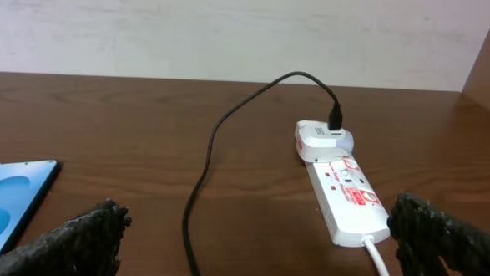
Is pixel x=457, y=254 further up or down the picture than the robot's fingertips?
down
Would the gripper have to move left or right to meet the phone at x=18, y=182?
left
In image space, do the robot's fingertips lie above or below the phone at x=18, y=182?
below
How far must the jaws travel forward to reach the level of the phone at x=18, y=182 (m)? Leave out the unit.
0.180
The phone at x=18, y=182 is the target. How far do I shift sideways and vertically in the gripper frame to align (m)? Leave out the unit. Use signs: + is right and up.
-0.267, -0.119
